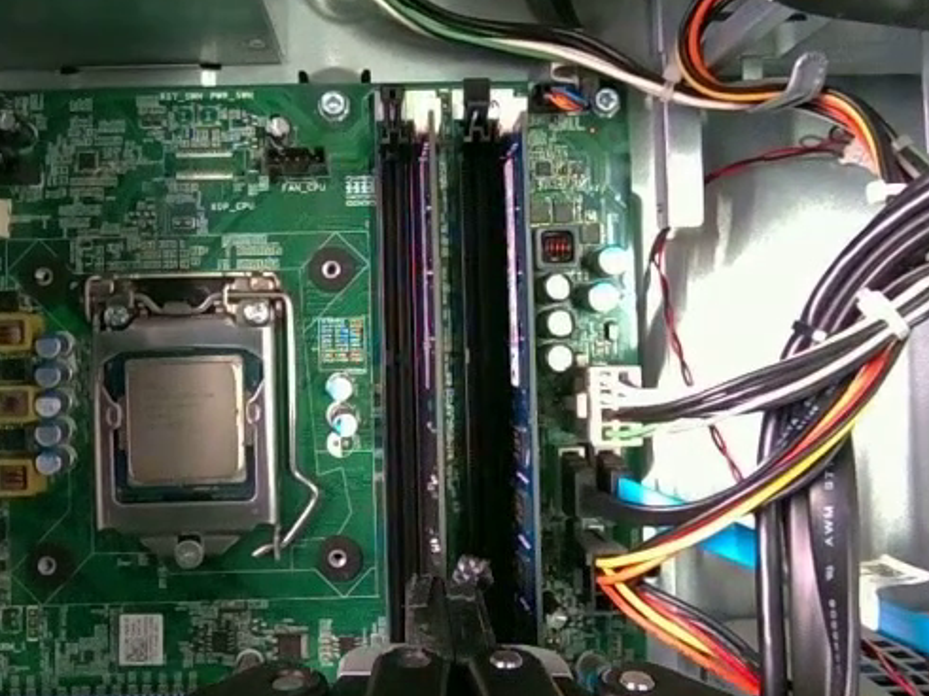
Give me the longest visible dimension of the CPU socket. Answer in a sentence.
Lengthwise, the CPU socket comes in at around 7.3 cm.
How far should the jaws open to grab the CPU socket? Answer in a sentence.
The span of the CPU socket from edge to edge is 4.6 cm.
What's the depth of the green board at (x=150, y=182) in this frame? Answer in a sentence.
The camera depth at the green board at (x=150, y=182) is 19.8 cm.
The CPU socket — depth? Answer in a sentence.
The camera sees the CPU socket at a depth of 19.0 cm.
